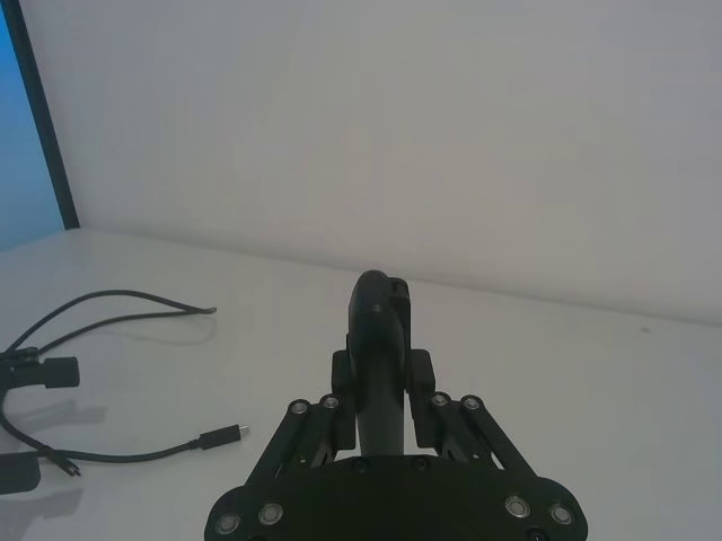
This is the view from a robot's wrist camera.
<question>Compare the depth of the surface at 71,173 and the surface at 293,521. Which is farther?
A: the surface at 293,521 B: the surface at 71,173</question>
<answer>B</answer>
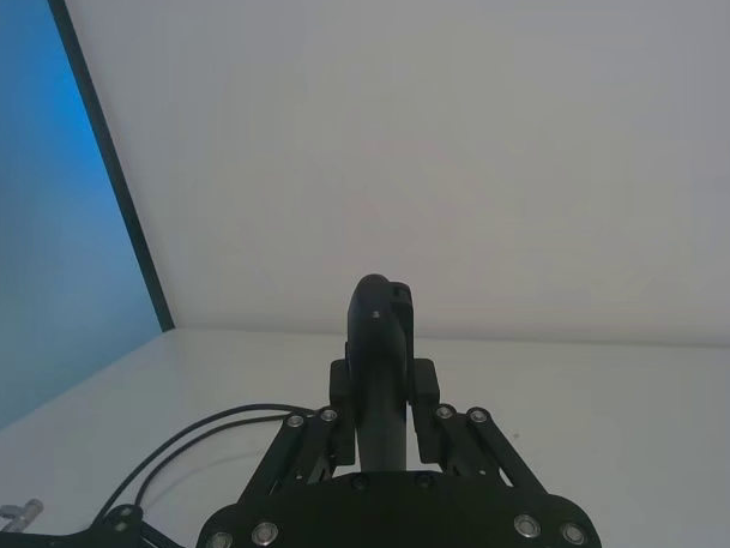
<question>Compare the depth of the surface at 65,299 and the surface at 698,173. Which is farther?
A: the surface at 65,299 B: the surface at 698,173</question>
<answer>A</answer>
